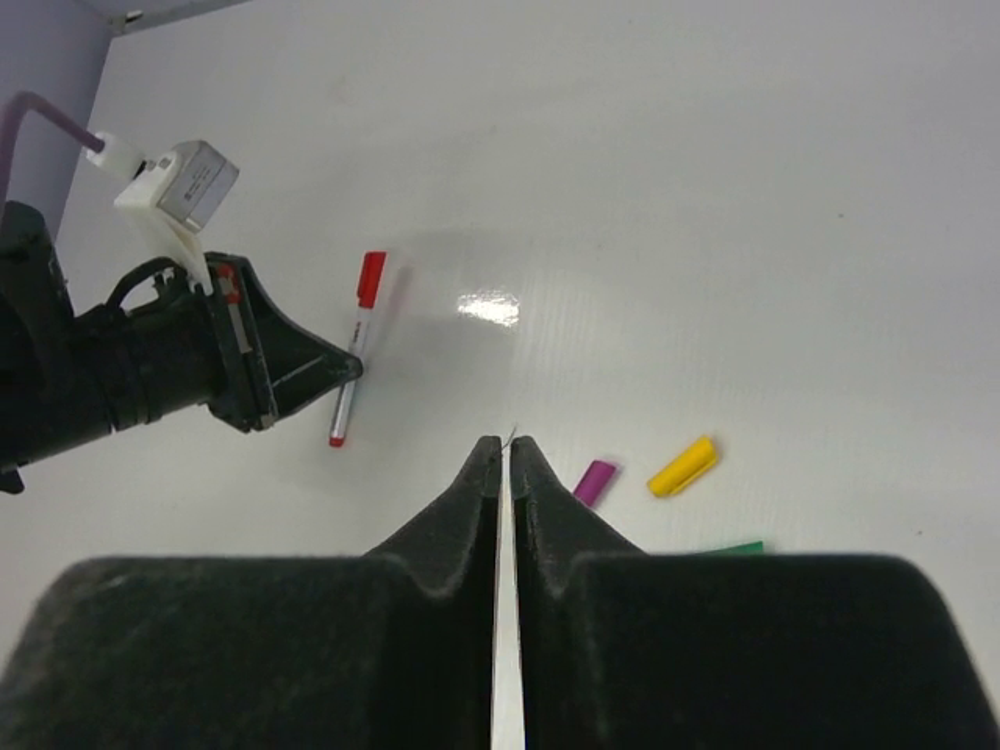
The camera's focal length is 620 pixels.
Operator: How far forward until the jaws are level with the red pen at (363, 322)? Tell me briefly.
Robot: 22.9 cm forward.
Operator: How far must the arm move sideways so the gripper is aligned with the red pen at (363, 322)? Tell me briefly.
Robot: Best guess: 10.4 cm to the left.
